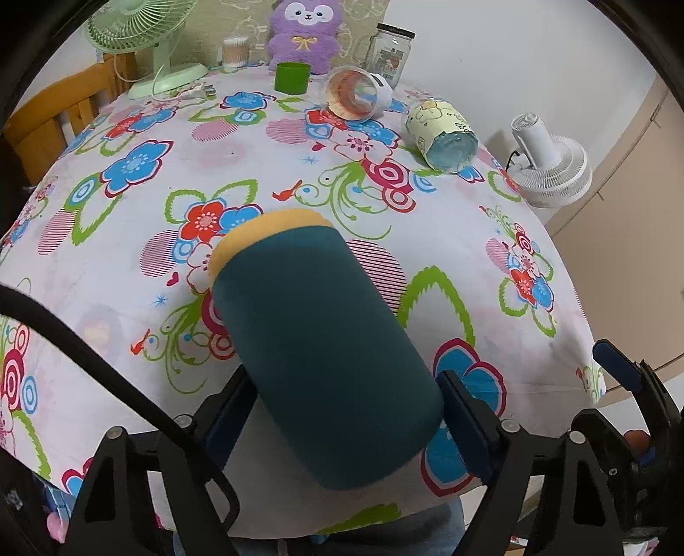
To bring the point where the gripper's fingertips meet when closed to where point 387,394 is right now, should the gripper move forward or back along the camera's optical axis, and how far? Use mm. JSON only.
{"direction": "back", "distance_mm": 47}

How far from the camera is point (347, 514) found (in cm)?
9.9

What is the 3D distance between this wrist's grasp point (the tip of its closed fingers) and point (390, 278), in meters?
0.069

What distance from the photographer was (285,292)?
0.090 m

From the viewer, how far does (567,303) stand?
0.214 meters

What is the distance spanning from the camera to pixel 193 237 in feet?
0.503

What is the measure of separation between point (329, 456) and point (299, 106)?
0.366 m

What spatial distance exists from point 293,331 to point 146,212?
6.74 inches

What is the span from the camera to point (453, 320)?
16.6 centimetres

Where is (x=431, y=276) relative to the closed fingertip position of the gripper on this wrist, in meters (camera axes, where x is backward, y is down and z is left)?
(-0.049, -0.050, -0.062)

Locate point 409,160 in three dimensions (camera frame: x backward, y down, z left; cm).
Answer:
(-25.2, -15.1, -7.1)

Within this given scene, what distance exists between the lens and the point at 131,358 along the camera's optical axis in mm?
109

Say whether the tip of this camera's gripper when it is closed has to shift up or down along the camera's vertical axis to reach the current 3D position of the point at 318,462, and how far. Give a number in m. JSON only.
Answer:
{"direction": "down", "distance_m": 0.025}

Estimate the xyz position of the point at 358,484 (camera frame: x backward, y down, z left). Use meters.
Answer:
(-0.077, 0.067, -0.005)

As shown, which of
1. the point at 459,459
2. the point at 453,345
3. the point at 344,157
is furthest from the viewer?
the point at 344,157

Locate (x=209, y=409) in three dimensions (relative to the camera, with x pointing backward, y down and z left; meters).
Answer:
(-0.078, 0.039, 0.047)

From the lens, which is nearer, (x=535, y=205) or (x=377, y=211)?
(x=377, y=211)

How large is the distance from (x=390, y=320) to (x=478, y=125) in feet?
2.721

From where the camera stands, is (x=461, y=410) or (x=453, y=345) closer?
(x=461, y=410)

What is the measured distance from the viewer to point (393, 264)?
0.579 feet

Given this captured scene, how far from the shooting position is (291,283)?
0.297 feet

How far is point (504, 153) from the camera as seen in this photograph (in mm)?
685

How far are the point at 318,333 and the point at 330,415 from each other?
0.028 m

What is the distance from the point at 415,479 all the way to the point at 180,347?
0.481 ft

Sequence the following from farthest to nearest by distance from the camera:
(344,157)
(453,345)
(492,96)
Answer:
(492,96) → (344,157) → (453,345)

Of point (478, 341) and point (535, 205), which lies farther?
point (535, 205)
